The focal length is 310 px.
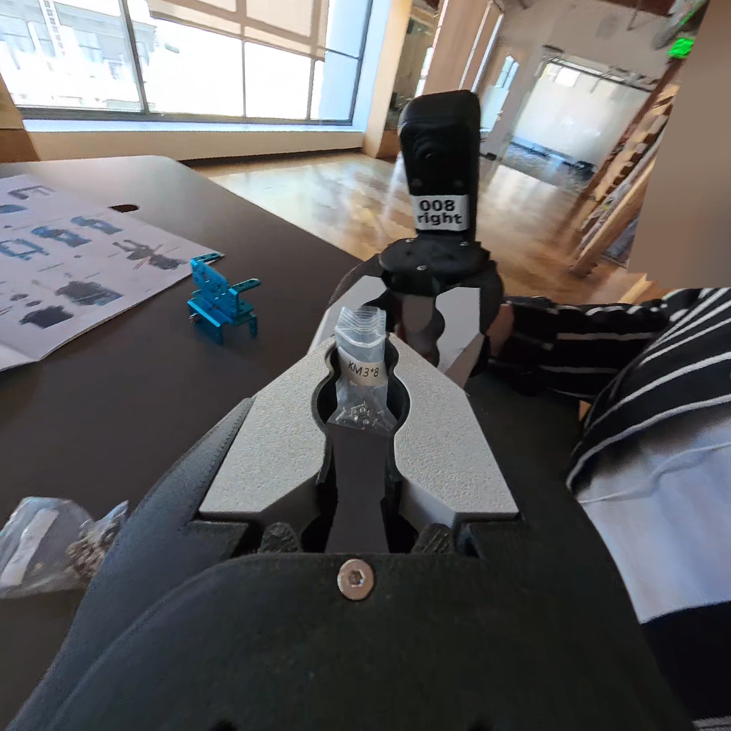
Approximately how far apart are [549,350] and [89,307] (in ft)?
1.40

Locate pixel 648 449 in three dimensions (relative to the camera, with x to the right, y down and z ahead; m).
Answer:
(0.181, 0.054, 0.196)

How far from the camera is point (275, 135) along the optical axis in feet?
12.93

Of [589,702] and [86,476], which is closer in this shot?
[589,702]

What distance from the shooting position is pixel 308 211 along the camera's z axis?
317.3 centimetres

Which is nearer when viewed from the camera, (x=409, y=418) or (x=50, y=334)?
(x=409, y=418)

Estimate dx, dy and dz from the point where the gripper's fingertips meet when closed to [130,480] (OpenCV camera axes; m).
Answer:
(-0.141, 0.083, 0.031)

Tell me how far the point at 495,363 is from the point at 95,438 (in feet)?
1.12

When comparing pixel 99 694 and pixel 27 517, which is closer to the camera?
pixel 99 694

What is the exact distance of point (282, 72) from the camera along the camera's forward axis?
3.86 m

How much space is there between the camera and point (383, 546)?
19.3 centimetres

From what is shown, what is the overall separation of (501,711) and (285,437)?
0.204ft

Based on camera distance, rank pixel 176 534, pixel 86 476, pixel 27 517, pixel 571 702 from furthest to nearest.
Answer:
pixel 86 476
pixel 27 517
pixel 176 534
pixel 571 702

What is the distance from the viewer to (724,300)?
0.22m

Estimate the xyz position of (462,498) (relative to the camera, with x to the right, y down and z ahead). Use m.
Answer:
(0.021, 0.029, 0.066)

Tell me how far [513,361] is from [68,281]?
0.44 metres

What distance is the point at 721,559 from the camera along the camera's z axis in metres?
0.14

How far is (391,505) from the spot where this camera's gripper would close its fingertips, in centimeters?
12.5

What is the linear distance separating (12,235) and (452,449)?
18.28 inches

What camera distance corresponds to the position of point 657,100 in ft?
15.13

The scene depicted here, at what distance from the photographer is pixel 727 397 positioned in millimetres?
170

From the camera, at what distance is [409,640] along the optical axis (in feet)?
0.14

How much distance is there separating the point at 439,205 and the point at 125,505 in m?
0.26

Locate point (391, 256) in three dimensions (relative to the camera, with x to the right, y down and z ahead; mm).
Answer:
(19, -79, 221)

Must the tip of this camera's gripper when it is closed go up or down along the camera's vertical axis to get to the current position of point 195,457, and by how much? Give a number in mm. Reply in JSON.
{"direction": "down", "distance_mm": 37}

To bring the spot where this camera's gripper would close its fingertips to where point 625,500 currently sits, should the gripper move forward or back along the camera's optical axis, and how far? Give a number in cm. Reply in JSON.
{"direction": "forward", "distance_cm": 3.8}

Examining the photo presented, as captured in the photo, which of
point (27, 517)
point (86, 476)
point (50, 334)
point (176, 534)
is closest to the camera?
point (176, 534)
